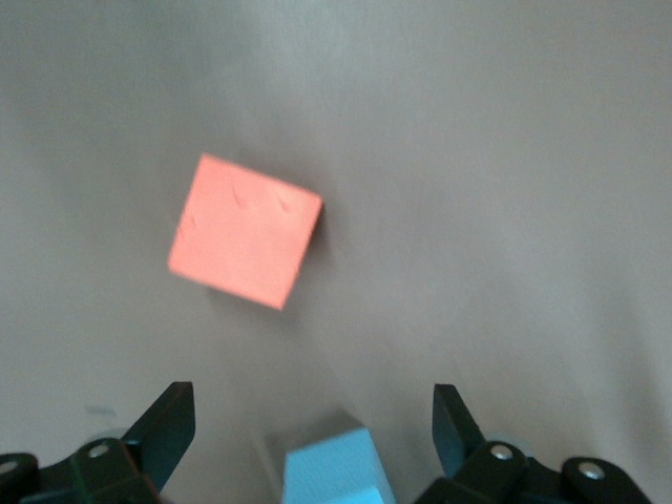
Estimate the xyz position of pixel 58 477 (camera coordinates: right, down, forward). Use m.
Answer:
(-0.070, 0.055, 0.101)

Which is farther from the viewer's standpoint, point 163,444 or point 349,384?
point 349,384

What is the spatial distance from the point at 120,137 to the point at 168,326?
123 mm

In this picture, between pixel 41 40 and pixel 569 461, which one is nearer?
pixel 569 461

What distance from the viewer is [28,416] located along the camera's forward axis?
274 millimetres

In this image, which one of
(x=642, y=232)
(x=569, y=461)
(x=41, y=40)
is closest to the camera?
(x=569, y=461)

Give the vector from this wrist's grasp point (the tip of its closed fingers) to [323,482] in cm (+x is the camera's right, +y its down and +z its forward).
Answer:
(0.1, 7.5, 8.1)

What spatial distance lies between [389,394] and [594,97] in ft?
0.771

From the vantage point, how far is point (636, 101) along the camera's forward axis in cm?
25.6

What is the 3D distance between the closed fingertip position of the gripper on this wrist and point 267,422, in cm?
13.4

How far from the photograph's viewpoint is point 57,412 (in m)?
0.274

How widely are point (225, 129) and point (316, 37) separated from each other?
7.9 cm

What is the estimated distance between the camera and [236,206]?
19.8 cm

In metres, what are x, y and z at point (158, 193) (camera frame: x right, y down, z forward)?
(-0.114, -0.040, 0.255)

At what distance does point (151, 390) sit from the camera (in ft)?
0.899

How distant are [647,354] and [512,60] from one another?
221mm

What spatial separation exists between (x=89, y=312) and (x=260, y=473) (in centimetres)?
16.0

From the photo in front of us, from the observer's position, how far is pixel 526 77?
25.2 cm

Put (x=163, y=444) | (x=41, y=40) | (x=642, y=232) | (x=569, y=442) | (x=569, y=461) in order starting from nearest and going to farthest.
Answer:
1. (x=569, y=461)
2. (x=163, y=444)
3. (x=41, y=40)
4. (x=642, y=232)
5. (x=569, y=442)

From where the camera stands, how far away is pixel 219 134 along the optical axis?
0.251 metres

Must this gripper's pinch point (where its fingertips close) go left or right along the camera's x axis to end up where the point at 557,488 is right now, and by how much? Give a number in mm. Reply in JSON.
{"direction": "right", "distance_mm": 64}

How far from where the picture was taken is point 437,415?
5.70 inches

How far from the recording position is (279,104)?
0.819 ft

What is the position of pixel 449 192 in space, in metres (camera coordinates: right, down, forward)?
(0.071, -0.041, 0.261)

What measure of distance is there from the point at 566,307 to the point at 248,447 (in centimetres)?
24.0

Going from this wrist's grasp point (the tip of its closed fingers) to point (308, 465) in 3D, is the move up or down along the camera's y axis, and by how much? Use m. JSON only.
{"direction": "down", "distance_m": 0.074}

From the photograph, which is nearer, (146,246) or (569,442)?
(146,246)
